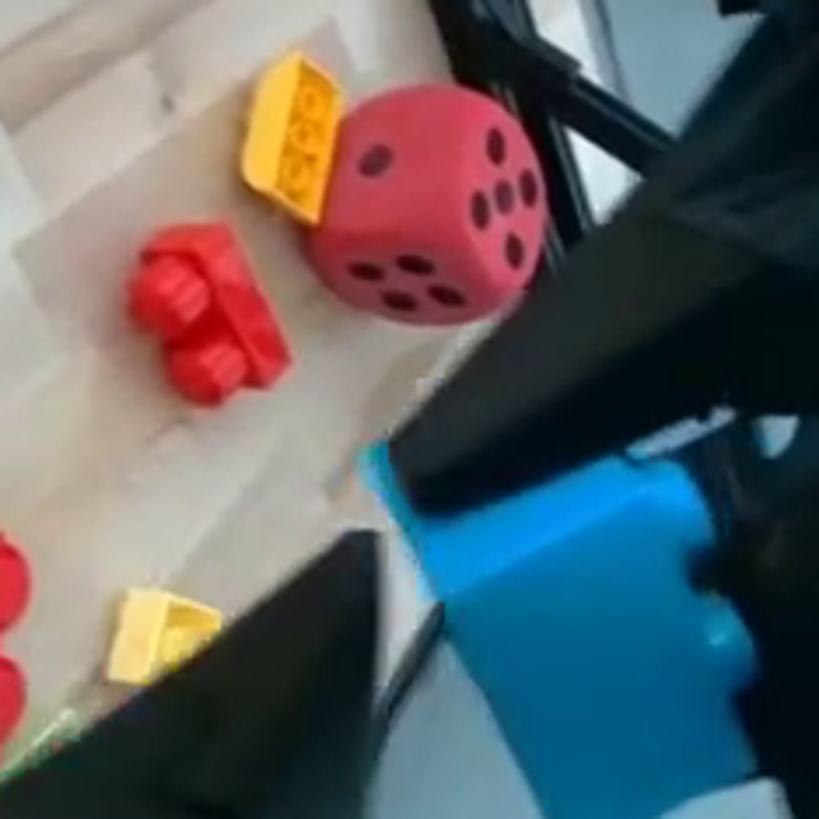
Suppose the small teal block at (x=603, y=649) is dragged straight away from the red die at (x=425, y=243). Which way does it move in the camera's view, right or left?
right
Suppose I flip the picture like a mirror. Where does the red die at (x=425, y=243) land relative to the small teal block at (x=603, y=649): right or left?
right
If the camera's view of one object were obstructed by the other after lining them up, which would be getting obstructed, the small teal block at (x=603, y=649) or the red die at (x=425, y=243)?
the red die
